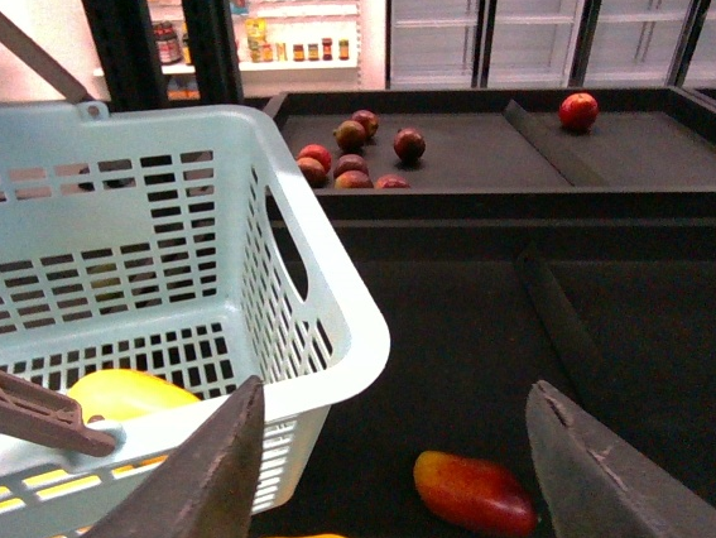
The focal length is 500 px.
Q1. The red-orange mango at column 474, row 493 farther than the basket at column 328, row 278 by?
A) 18 cm
B) 35 cm
A1. A

Q2. Estimate how far from the lens pixel column 207, row 339 is.
A) 30 cm
B) 47 cm
A2. B

Q3. quick check: pixel column 531, row 258 or pixel column 66, row 379 closer to cam?
A) pixel column 531, row 258
B) pixel column 66, row 379
A3. B

Q4. Between pixel column 205, row 297 and pixel column 123, row 526, which is further from where the shot was taken?
A) pixel column 123, row 526
B) pixel column 205, row 297
A4. B

Q5. If you stretched a string from the basket at column 328, row 278 straight to the red-orange mango at column 474, row 493, how long would it be?
A) 17 cm
B) 29 cm
C) 50 cm
A5. B

Q6. What's the depth of pixel column 304, row 359 in this frame?
A) 8 cm
B) 31 cm
C) 20 cm
D) 13 cm
A6. B

Q7. Estimate the camera's range to pixel column 193, row 255.
A) 45 cm
B) 26 cm
A7. A

Q8. Estimate how far pixel column 66, row 379 lies from pixel column 304, row 359 in the physical scene.
A) 13 cm
B) 25 cm
C) 7 cm
A8. B

